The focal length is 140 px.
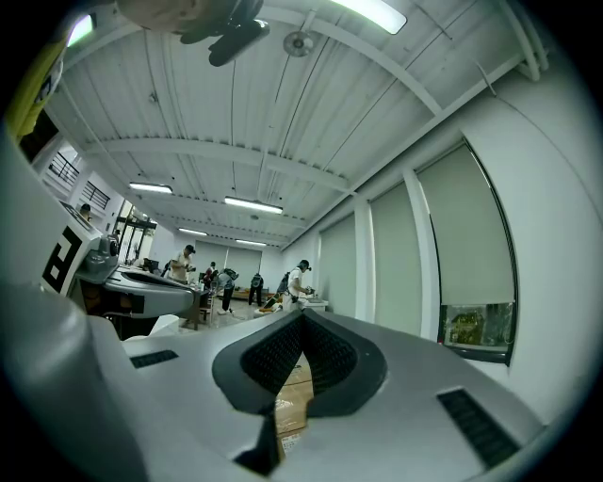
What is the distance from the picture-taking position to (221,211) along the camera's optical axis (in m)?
3.650

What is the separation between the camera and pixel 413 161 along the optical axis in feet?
4.426

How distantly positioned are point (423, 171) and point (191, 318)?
4.318m

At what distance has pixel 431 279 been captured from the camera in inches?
42.05

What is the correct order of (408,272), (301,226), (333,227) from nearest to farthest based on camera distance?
(408,272), (333,227), (301,226)

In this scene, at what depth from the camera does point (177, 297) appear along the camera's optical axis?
124 mm

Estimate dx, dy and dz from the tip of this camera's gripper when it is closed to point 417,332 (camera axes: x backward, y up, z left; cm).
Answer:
(-97.0, -90.2, -119.4)

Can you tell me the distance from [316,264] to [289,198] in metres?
1.731

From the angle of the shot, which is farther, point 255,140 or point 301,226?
point 301,226

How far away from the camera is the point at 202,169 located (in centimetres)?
214.3

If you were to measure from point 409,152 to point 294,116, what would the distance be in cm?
147.6

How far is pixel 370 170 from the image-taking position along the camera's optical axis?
179.6cm

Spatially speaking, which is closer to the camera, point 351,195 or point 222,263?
point 351,195

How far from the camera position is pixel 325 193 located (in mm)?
2758

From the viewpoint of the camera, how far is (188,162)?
193.1 centimetres

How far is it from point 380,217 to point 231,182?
274.2cm

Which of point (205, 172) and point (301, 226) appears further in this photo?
point (301, 226)

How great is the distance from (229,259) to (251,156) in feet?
12.149

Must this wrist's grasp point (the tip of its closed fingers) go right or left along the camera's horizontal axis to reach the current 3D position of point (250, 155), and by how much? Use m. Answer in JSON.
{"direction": "left", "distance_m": 0.745}

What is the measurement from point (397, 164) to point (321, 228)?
2.280 metres

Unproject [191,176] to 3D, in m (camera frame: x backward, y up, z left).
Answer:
(-2.289, 1.284, 2.224)

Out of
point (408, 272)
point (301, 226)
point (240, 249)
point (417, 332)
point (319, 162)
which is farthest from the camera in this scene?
point (240, 249)

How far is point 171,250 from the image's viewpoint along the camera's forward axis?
12.997 feet

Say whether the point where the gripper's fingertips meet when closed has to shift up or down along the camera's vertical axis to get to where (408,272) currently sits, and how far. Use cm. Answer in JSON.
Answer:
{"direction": "down", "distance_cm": 31.4}

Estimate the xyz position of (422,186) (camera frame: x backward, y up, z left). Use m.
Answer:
(-1.380, 0.657, -1.463)

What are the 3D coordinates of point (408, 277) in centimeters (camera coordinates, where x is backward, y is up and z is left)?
(-137.7, -41.8, -119.8)

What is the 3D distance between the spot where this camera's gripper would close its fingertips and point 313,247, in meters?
3.753
